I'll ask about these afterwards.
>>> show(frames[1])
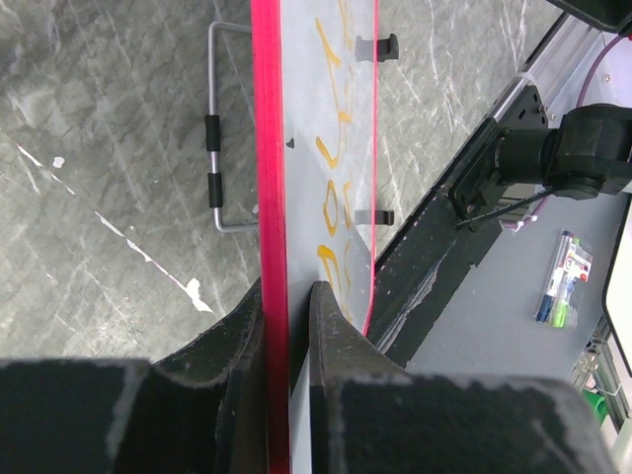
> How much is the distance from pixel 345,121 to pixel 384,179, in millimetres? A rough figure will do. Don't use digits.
two hundred thirty-two millimetres
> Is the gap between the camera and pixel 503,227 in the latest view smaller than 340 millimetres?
no
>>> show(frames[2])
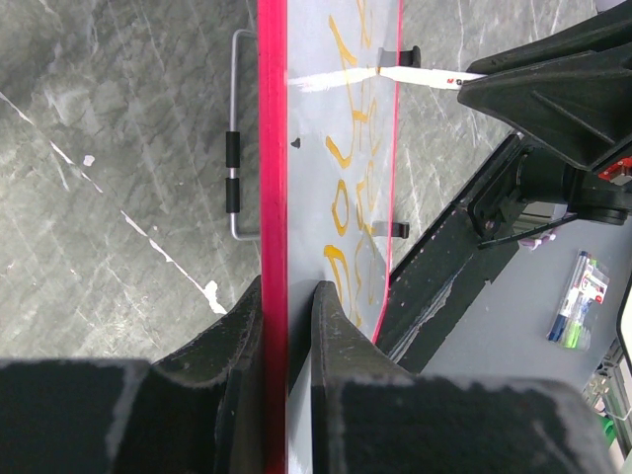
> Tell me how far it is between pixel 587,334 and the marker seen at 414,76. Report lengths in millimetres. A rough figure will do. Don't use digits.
six hundred thirty-two millimetres
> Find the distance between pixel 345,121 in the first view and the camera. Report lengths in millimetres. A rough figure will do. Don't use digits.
one hundred ninety-nine millimetres
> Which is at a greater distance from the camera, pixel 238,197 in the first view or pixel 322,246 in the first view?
pixel 238,197 in the first view
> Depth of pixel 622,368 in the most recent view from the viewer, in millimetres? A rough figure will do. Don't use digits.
seven hundred seventy-six millimetres
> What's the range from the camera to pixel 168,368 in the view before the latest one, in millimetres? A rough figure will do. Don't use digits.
seventy-three millimetres
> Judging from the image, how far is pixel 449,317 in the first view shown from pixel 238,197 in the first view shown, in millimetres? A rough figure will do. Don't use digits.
three hundred eleven millimetres
